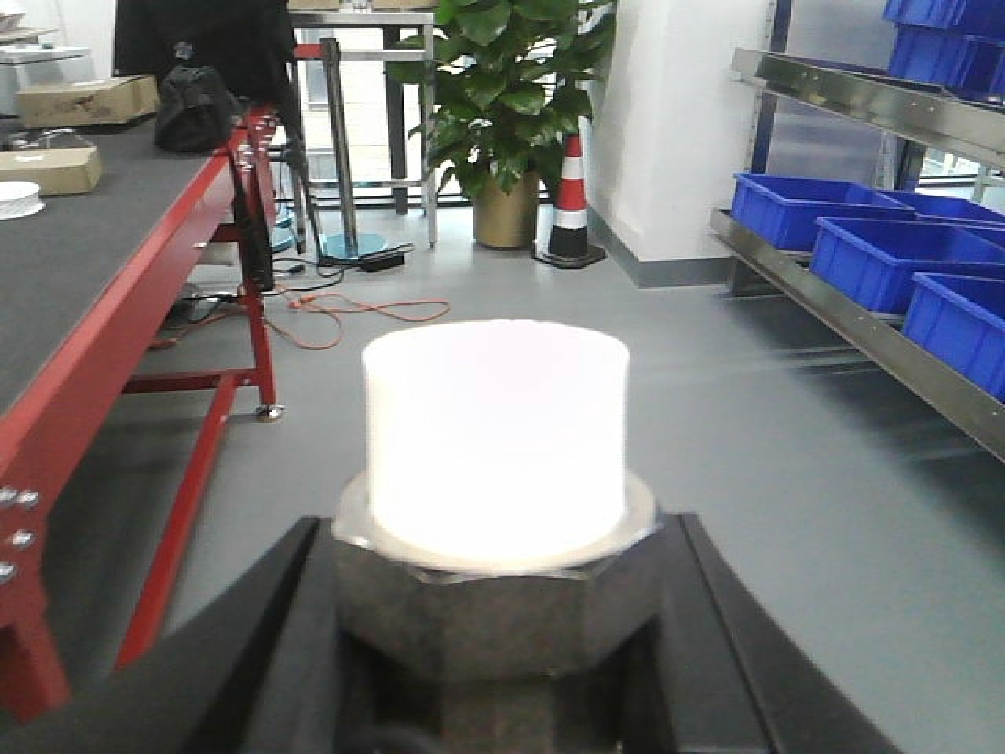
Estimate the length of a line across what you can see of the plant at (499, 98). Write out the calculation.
Physical size ≈ 56.9 cm
Endpoints: (438, 98), (588, 98)
Size in pixels = 588 − 438 = 150 px
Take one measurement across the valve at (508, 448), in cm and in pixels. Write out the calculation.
Physical size ≈ 3.3 cm
Endpoints: (366, 448), (625, 448)
Size in pixels = 625 − 366 = 259 px
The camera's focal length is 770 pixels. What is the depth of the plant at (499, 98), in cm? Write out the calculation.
Distance = focal length × physical size / size in pixels = 770 × 56.9 / 150 = 292.1 cm
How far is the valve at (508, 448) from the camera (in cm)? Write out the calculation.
Distance = focal length × physical size / size in pixels = 770 × 3.3 / 259 = 9.8 cm
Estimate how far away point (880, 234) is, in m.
2.197
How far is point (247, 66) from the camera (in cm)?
213.5
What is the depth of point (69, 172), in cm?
140.6
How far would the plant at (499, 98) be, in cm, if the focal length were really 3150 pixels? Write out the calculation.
Distance = focal length × physical size / size in pixels = 3150 × 56.9 / 150 = 1194.9 cm
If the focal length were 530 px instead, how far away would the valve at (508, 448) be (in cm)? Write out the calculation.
Distance = focal length × physical size / size in pixels = 530 × 3.3 / 259 = 6.8 cm
